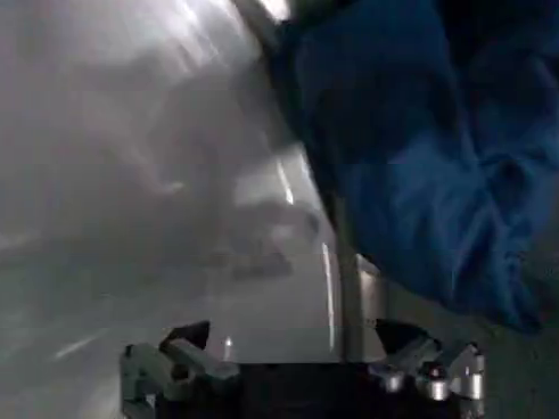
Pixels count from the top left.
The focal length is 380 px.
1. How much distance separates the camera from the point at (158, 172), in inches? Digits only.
8.0
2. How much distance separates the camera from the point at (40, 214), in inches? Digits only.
6.8
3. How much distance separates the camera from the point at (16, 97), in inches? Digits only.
6.3
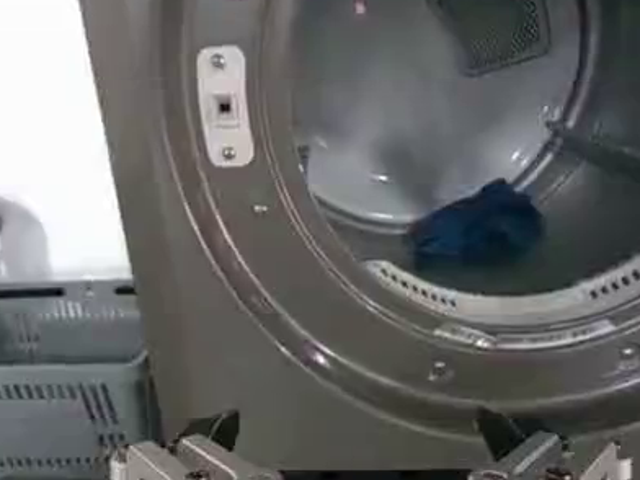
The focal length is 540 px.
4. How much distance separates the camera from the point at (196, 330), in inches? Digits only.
1.6
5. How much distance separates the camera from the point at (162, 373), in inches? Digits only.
1.6
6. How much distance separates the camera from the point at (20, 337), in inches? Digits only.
4.0
